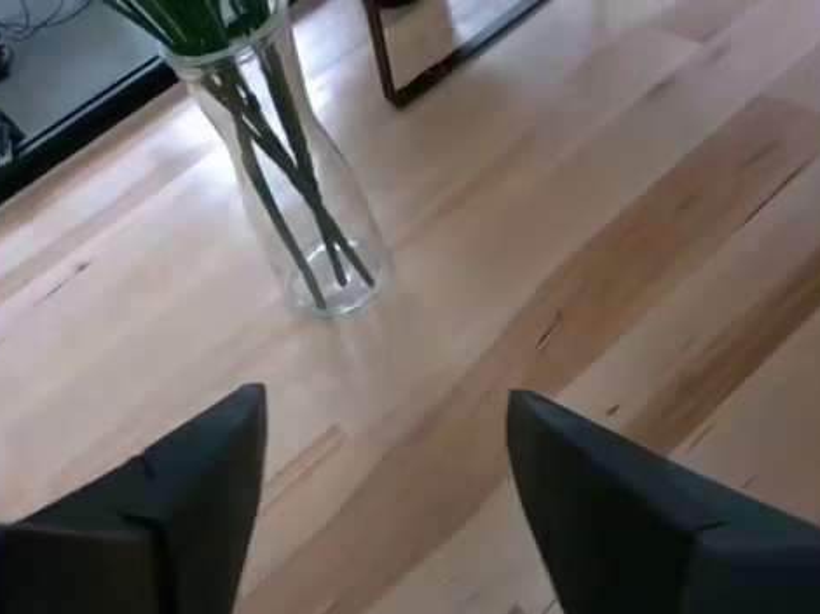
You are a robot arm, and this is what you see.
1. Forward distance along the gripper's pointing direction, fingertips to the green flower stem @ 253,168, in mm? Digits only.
130
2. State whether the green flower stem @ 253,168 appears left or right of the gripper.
left
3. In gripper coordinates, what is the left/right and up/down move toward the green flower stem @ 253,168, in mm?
left: 46, up: 35
